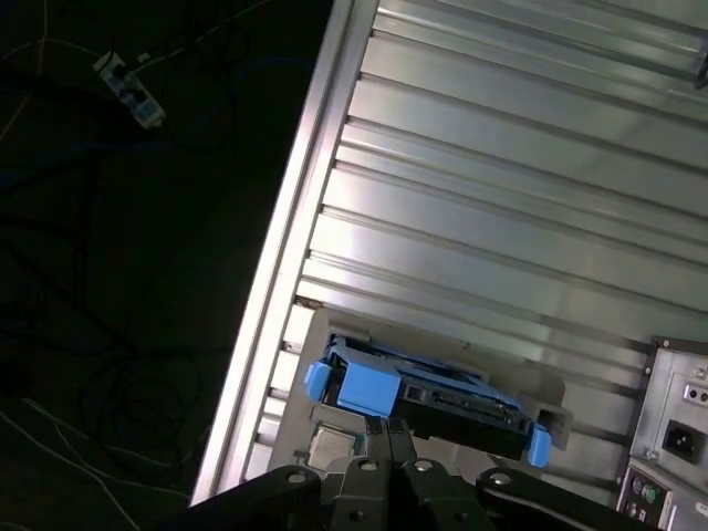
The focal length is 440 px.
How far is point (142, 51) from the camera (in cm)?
118.5
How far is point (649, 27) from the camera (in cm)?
37.8
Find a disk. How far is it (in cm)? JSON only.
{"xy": [443, 404], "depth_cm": 21.1}
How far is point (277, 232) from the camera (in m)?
0.366
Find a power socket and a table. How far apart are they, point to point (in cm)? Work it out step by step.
Power socket: at (675, 427), depth ≈ 33.1 cm
Table: at (498, 167), depth ≈ 37.1 cm
Offset in the image plane ≈ 24.2 cm
Depth offset = 37.1 - 33.1 = 4.0 cm
Distance = √(offset in the image plane² + depth offset²) = √(24.2² + 4.0²) = 24.5 cm
